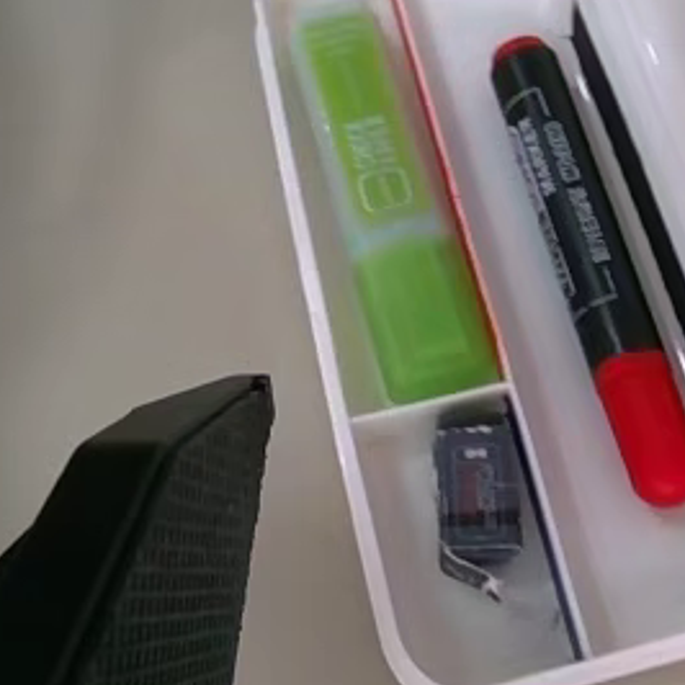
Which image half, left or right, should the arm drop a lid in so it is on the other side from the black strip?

left

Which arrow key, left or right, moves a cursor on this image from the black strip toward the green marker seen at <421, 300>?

left

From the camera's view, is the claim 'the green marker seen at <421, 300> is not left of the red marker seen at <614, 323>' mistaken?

yes

